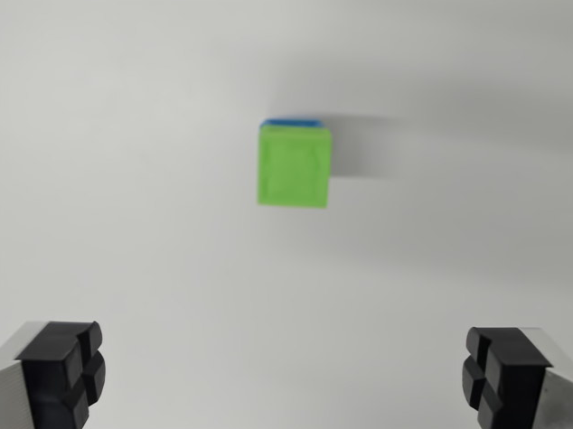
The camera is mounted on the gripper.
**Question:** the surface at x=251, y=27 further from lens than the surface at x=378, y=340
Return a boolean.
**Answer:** false

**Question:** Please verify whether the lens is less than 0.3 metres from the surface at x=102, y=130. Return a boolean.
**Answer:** false

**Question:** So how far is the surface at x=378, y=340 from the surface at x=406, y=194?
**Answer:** Around 0.163 metres.

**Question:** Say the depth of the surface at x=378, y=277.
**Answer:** That's 0.473 metres.

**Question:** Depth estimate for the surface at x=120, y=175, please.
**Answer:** About 0.453 metres from the camera.

